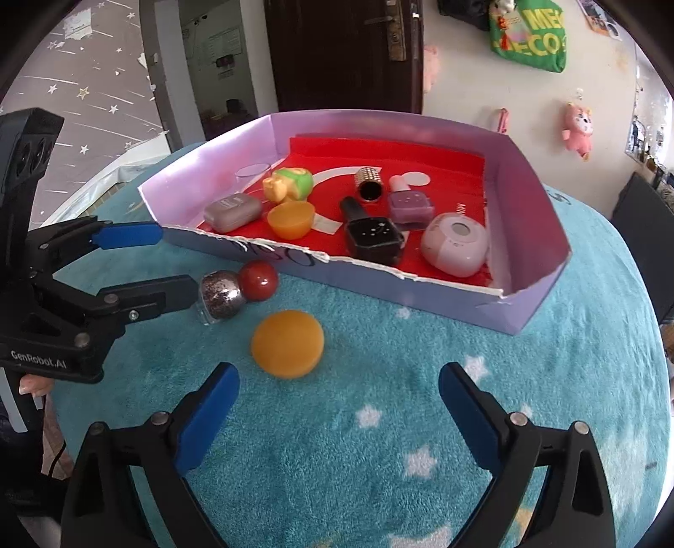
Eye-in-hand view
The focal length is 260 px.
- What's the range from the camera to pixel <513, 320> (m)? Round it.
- 0.12 metres.
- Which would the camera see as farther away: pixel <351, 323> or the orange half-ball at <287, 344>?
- Pixel <351, 323>.
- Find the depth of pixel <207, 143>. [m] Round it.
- 0.22 metres.
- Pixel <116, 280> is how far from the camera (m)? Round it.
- 0.19 metres.
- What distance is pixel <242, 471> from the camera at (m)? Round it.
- 0.09 metres.
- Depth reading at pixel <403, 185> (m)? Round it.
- 0.21 metres.
